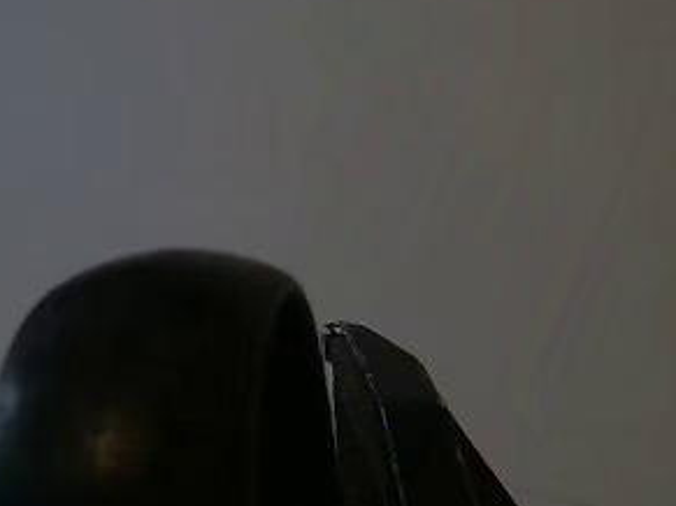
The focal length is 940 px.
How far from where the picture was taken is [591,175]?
246 millimetres

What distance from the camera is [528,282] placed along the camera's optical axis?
26.8 cm

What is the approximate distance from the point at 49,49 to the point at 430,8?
13.0cm

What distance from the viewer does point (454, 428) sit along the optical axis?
0.286ft

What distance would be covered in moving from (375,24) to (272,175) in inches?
2.34

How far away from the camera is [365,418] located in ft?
0.282

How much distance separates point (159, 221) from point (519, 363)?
0.121 m

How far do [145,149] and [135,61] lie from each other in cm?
3.0

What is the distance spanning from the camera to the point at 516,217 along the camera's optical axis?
0.260 metres

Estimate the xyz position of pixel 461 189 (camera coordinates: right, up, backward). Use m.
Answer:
(0.032, 0.018, -0.262)

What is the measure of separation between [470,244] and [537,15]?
0.222 ft

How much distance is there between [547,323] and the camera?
0.892 ft

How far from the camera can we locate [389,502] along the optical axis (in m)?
0.077

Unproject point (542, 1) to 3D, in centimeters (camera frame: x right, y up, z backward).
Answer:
(4.8, 6.0, -22.9)

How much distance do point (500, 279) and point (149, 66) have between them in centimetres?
12.2

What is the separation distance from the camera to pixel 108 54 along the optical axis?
0.289 m

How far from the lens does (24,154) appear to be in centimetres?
32.4

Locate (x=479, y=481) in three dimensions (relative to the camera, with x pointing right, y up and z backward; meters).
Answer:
(0.012, -0.019, -0.084)
